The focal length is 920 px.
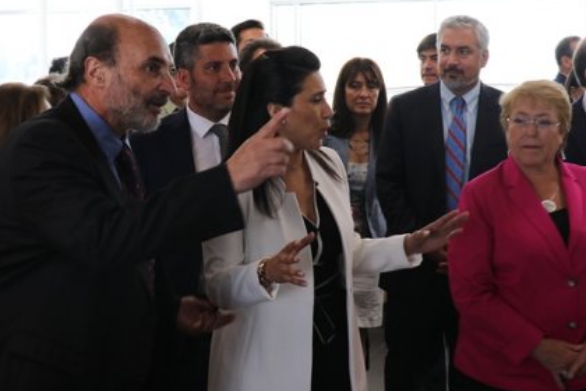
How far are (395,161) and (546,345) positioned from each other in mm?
1429

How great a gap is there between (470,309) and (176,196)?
4.27 ft

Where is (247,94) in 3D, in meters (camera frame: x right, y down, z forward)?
(-0.12, -0.27, 2.48)

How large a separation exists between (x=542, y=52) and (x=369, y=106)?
760cm

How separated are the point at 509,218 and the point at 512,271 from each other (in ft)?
0.51

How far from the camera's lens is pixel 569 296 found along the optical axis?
8.90 ft

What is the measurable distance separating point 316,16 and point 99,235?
10698 mm

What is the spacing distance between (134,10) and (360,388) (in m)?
11.0

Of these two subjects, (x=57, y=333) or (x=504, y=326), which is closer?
(x=57, y=333)

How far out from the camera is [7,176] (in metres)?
1.91

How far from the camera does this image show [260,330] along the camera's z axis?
2.42m

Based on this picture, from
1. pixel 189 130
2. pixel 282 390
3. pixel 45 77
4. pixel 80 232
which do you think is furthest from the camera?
pixel 45 77

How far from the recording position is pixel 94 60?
203 cm

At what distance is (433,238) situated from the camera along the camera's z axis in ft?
8.72

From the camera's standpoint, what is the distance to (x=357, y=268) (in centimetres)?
278

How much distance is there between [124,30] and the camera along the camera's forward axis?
2.03 meters

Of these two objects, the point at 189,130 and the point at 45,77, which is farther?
the point at 45,77

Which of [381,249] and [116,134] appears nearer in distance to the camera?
[116,134]

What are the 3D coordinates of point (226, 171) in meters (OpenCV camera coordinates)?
(-0.13, -0.05, 1.80)

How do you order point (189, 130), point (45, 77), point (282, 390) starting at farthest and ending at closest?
point (45, 77)
point (189, 130)
point (282, 390)

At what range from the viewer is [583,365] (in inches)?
106

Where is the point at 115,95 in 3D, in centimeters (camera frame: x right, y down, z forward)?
(-39, -22, 203)

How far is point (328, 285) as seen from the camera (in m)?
2.57
